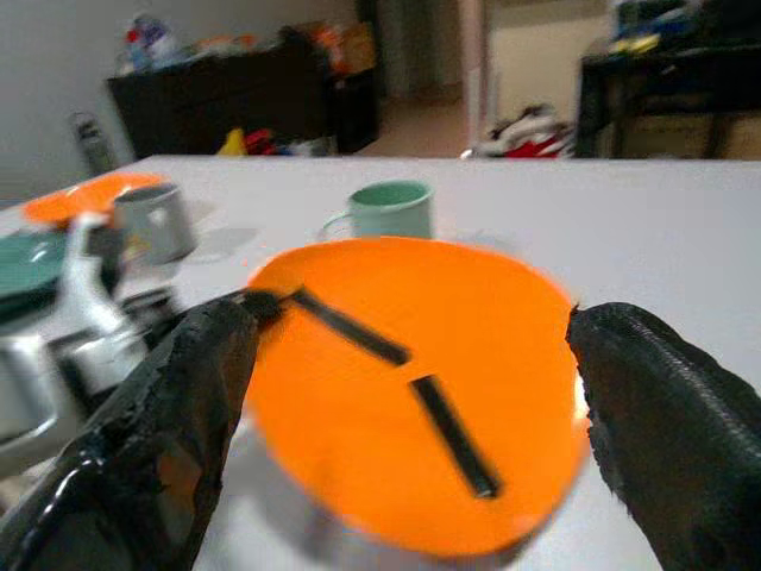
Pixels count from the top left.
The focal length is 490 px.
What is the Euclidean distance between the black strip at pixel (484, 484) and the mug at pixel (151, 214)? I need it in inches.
Approximately 18.9 in.
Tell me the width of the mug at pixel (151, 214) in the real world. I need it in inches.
Approximately 2.6 in.
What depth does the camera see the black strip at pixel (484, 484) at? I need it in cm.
Approximately 22.8 cm.
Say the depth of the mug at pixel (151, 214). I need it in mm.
Approximately 554 mm.
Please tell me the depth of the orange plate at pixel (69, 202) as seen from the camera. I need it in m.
Approximately 0.726 m.
